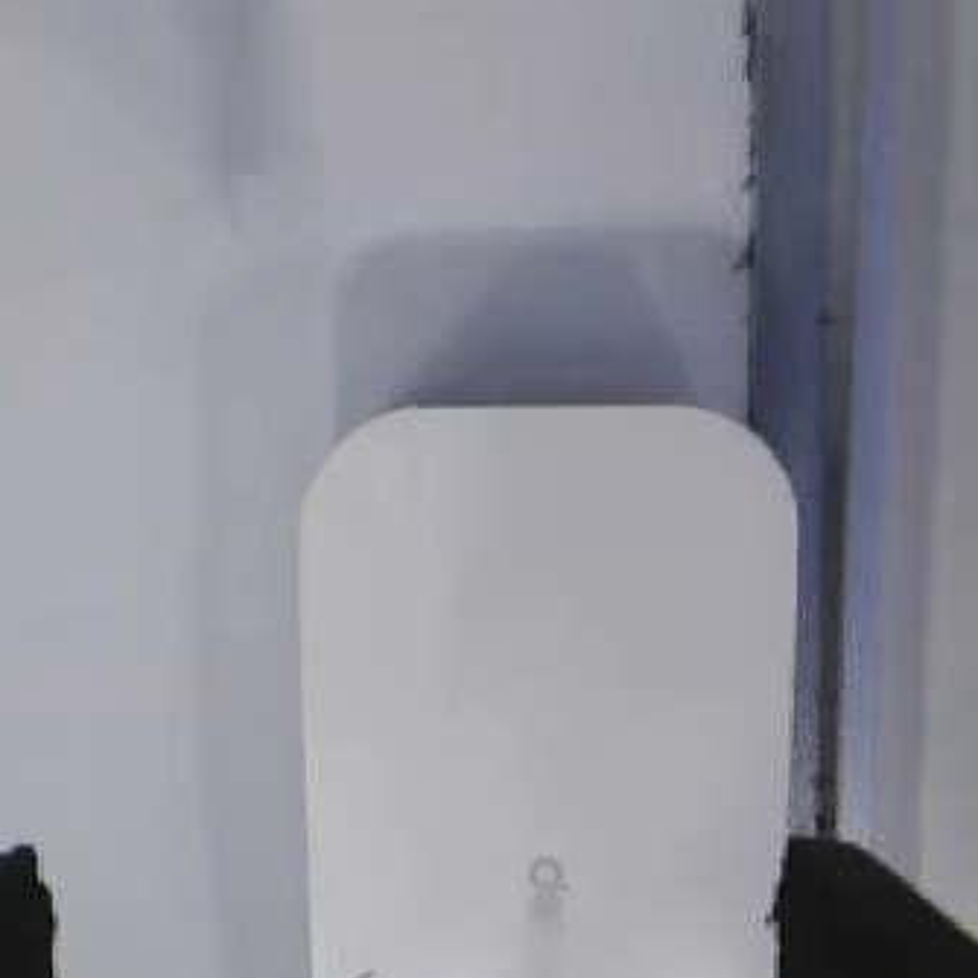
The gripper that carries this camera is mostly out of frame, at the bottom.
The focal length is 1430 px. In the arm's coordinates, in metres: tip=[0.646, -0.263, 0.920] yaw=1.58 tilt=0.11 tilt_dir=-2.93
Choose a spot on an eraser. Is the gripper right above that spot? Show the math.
Eraser: at (550, 868)
Spot straight below the gripper: (411, 683)
Error right in the picture ≈ 0.018 m
Error up in the picture ≈ -0.024 m
Picture right, in the arm's axes = (cos(yaw), sin(yaw)) = (cos(1.58), sin(1.58)) = (-0.009, 1.000)
Picture up, in the arm's axes = (-sin(yaw), cos(yaw)) = (-1.000, -0.009)
Move = error right × picture right + error up × picture up = 0.018 × (-0.009, 1.000) + (-0.024) × (-1.000, -0.009) = (0.024, 0.018) m
Goal = tip + move = (0.646, -0.263) + (0.024, 0.018) = (0.670, -0.245) m
Distance to move = √(0.024² + 0.018²) = 0.030 m
Lined up (within 0.02 m)? 0.030 ≥ 0.02, so no
